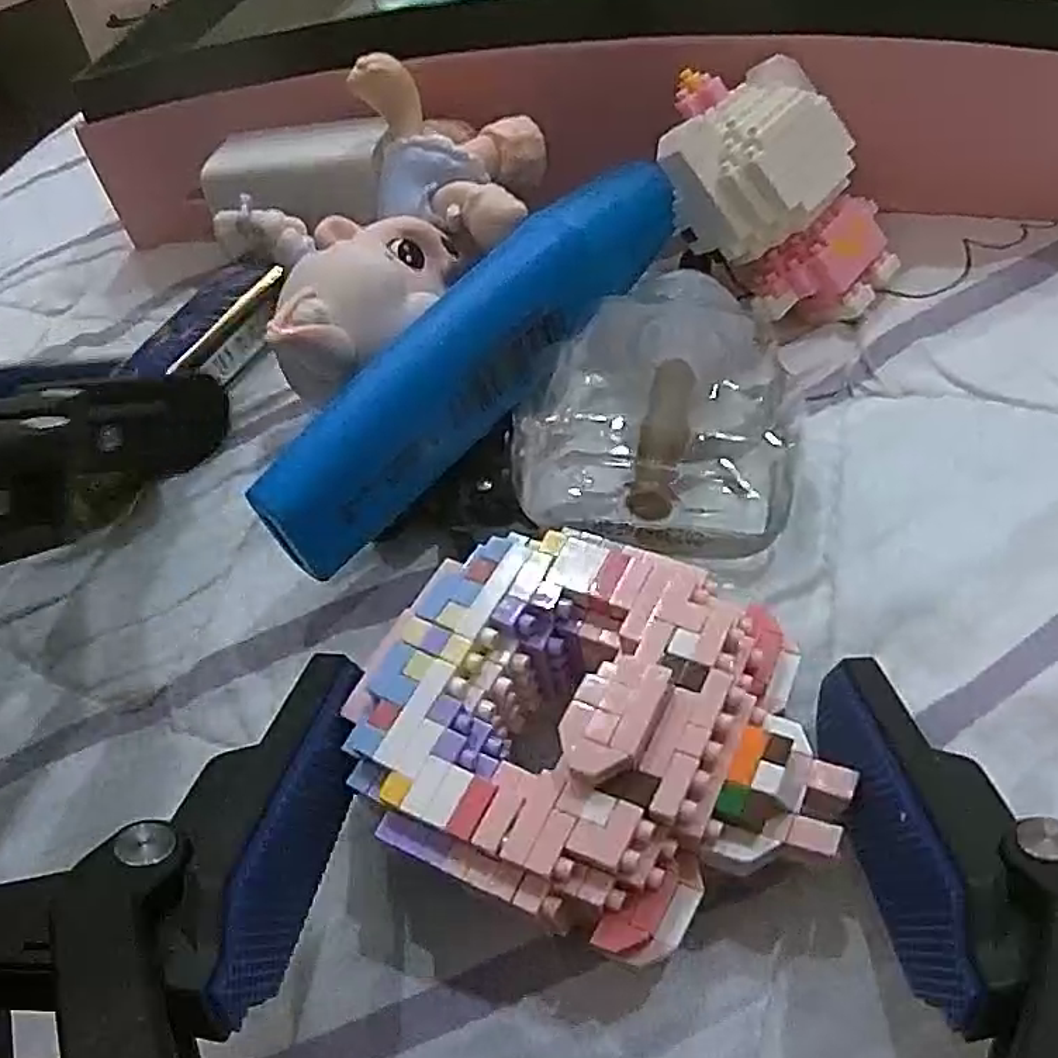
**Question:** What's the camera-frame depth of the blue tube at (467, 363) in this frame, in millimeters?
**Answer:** 142 millimeters

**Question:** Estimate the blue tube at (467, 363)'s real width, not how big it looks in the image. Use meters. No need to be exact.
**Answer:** 0.02 meters

